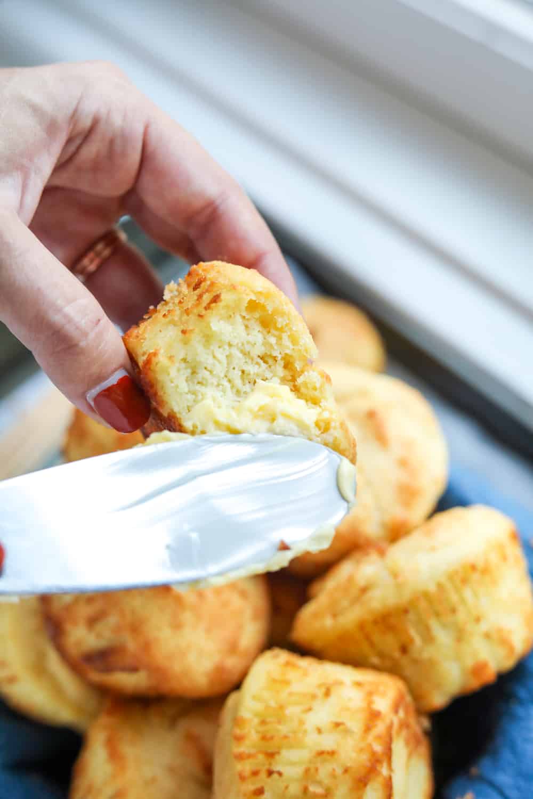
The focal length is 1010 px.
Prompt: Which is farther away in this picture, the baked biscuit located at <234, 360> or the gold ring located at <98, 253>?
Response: The gold ring.

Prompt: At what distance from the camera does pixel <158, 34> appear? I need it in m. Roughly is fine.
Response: 0.34 m.

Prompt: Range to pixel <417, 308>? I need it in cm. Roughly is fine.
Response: 31 cm.

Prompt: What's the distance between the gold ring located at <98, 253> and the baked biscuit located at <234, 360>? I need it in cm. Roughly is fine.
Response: 11 cm.

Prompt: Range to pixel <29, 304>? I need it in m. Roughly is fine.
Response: 0.19 m.

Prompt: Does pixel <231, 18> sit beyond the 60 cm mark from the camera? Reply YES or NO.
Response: NO.

